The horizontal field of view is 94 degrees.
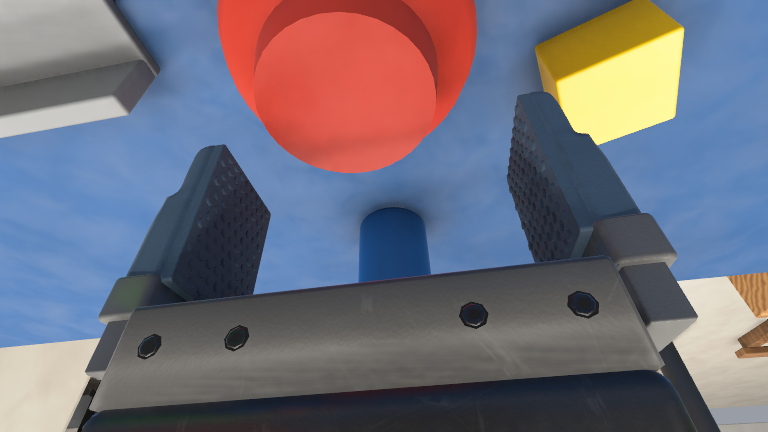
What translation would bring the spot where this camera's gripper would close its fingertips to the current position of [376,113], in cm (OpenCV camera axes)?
(0.0, -2.0, 0.6)

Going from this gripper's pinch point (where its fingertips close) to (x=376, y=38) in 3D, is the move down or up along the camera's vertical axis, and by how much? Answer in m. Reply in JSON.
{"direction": "up", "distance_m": 0.037}

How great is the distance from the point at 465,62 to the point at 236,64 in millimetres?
93

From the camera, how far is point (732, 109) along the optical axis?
0.803 ft

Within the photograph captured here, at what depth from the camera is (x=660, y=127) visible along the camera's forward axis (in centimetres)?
25.5

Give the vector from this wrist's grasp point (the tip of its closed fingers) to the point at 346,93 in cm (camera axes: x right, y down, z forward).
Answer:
(-1.0, -2.5, -0.1)

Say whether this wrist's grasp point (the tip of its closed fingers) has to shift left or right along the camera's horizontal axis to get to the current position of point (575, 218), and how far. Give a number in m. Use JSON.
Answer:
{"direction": "right", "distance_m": 0.045}

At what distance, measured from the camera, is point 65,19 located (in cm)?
18.4

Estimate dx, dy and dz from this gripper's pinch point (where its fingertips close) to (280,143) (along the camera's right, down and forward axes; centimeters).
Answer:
(-3.8, -1.0, 1.6)

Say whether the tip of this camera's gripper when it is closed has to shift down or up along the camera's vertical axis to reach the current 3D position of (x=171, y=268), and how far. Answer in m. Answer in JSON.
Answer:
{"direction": "down", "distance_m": 0.032}

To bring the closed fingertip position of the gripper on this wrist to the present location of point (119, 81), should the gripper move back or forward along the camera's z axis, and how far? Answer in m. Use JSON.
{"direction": "forward", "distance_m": 0.056}

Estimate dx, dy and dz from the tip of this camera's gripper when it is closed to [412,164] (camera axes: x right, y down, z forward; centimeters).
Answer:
(2.5, -2.0, 14.7)

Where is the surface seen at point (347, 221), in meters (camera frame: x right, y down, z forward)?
(-0.033, 0.005, 0.328)

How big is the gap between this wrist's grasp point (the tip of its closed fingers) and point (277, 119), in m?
0.042

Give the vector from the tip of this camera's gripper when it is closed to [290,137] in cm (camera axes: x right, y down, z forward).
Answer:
(-3.4, -1.2, 1.4)

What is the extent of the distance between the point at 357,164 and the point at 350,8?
0.201ft

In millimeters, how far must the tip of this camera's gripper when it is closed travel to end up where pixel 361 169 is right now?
28

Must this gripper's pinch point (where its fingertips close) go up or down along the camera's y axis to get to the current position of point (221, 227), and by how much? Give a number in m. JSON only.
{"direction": "down", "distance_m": 0.023}

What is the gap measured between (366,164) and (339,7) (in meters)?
0.062

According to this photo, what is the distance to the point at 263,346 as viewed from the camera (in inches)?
2.56
